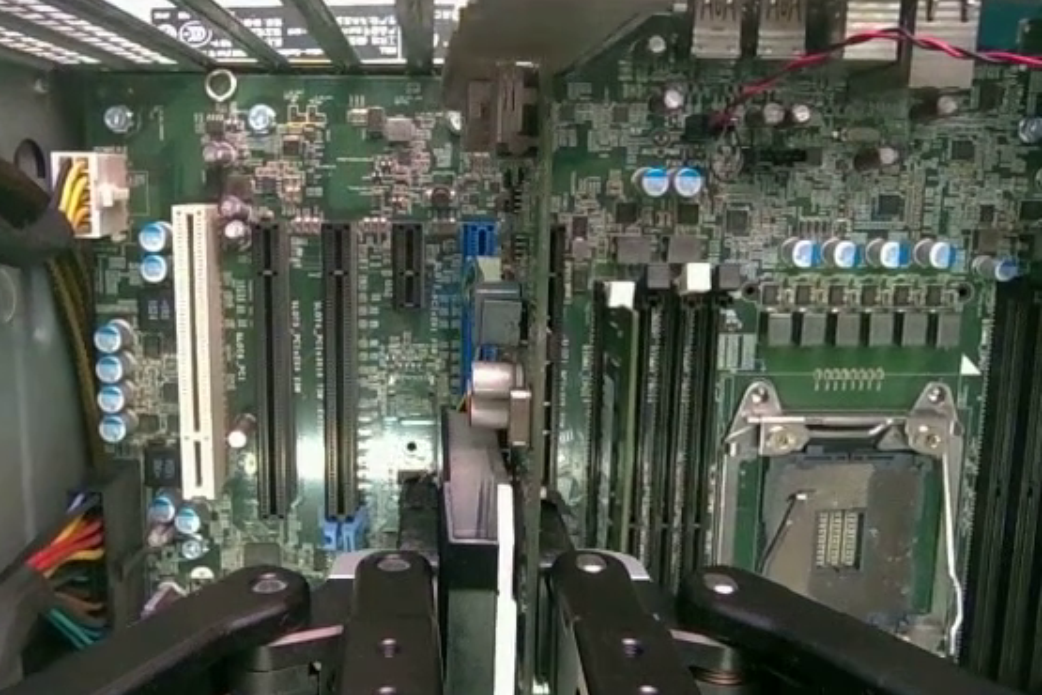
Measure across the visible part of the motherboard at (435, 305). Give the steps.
Real size ≈ 27.3 cm
Opposite edges: (97, 275), (987, 354)
Size in pixels = √((987 − 97)² + (354 − 275)²) = 893 px
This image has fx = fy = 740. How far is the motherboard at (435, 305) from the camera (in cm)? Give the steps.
Depth = focal length × real size ÷ size in pixels = 740 × 27.3 ÷ 893 = 22.6 cm
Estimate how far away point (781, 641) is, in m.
0.088
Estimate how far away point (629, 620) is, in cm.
9.0
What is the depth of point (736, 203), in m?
0.220
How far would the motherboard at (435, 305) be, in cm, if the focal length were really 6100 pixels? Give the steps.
Depth = focal length × real size ÷ size in pixels = 6100 × 27.3 ÷ 893 = 186.5 cm
